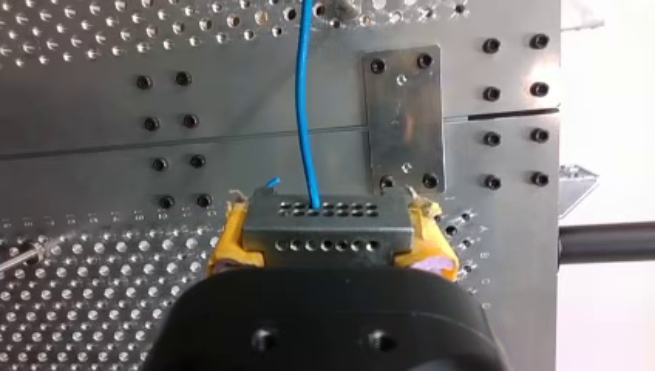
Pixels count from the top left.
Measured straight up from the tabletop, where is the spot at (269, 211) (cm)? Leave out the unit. 22.0
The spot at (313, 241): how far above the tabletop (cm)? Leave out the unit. 22.6
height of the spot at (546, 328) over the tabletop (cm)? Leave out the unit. 0.0
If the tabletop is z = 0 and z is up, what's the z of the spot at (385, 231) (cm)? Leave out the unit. 22.4
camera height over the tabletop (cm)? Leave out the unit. 33.0
